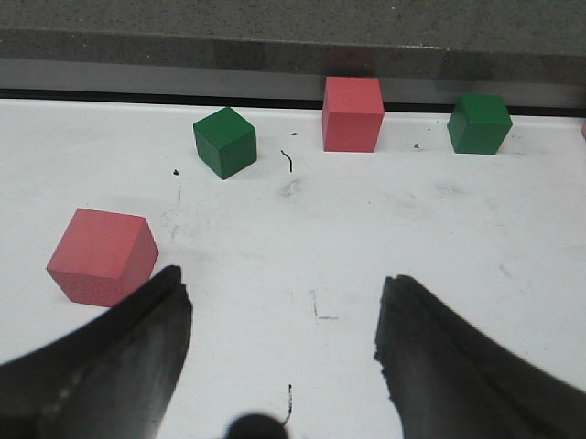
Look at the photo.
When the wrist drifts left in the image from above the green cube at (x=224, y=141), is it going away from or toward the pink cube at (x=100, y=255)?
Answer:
toward
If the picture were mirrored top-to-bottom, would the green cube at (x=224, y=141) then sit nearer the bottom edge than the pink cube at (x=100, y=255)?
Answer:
yes
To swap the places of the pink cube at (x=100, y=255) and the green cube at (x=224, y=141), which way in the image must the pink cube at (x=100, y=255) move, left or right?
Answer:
right
